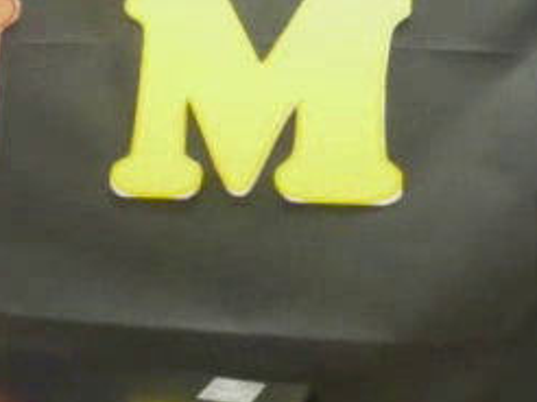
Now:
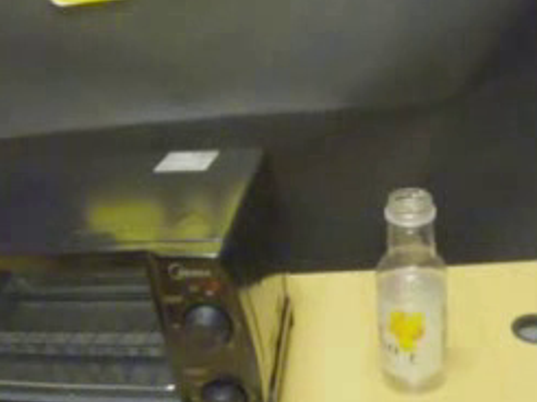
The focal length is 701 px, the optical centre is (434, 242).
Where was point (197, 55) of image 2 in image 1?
[254, 270]
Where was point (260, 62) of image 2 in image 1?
[317, 285]
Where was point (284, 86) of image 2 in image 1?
[340, 306]
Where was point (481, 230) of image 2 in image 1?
out of view
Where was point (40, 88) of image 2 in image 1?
[95, 275]
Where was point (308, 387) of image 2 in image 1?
out of view
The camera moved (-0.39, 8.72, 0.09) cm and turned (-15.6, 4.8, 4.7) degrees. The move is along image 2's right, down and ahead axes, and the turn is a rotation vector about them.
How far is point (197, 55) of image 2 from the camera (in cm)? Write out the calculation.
Match in image 1: (254, 270)
Lens distortion: too large to triangulate
Depth ≈ 78.0 cm
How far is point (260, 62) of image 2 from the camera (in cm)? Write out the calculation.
Match in image 1: (317, 285)
Lens distortion: too large to triangulate
Depth ≈ 79.7 cm
